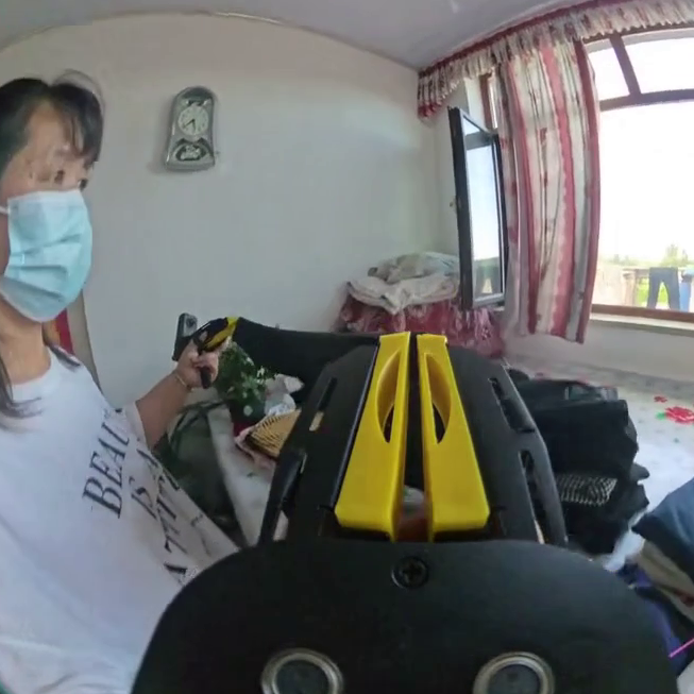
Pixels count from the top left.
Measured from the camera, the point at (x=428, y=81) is 170.8 centimetres away.
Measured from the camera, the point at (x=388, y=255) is 201.6 centimetres away.
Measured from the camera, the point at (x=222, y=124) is 131.1 centimetres away.
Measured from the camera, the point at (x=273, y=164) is 151.3 centimetres away.
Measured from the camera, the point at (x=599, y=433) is 51.6 centimetres away.
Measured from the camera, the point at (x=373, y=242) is 194.0 centimetres away.
